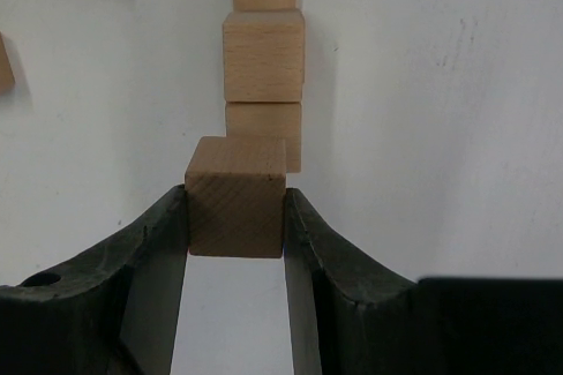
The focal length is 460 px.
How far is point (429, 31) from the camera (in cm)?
23.5
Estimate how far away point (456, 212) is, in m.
0.28
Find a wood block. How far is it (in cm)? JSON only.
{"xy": [237, 175], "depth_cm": 13.4}
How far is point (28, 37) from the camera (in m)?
0.24
